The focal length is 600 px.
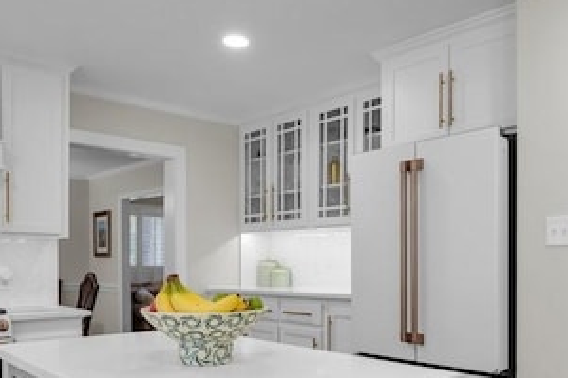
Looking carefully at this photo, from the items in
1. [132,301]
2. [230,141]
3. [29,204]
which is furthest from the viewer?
[132,301]

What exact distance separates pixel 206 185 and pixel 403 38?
2335mm

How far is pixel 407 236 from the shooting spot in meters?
2.90

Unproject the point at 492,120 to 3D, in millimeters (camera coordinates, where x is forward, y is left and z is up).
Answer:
(3003, -1067, 342)

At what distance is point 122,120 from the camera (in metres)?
4.72

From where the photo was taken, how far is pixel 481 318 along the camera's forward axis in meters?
2.57

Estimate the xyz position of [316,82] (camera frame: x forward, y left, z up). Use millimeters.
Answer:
(4291, -242, 722)

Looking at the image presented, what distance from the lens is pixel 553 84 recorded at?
2.52 metres

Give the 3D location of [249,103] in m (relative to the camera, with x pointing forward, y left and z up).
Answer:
(4.83, 0.25, 0.64)

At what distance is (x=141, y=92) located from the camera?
15.0ft

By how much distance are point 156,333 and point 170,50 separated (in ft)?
6.78

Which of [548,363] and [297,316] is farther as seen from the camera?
[297,316]

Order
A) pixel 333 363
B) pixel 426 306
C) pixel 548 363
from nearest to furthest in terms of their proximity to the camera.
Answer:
1. pixel 333 363
2. pixel 548 363
3. pixel 426 306

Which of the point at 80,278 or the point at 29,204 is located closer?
the point at 29,204

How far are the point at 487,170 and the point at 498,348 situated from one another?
2.64 feet

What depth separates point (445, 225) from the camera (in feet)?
9.11

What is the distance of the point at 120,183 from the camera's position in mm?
7802

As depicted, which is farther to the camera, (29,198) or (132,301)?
(132,301)

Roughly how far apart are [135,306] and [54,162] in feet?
12.6

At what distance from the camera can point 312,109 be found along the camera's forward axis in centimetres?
472

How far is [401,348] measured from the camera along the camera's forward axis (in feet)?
9.49

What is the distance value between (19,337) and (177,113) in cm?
226

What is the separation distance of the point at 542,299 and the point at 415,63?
5.22ft
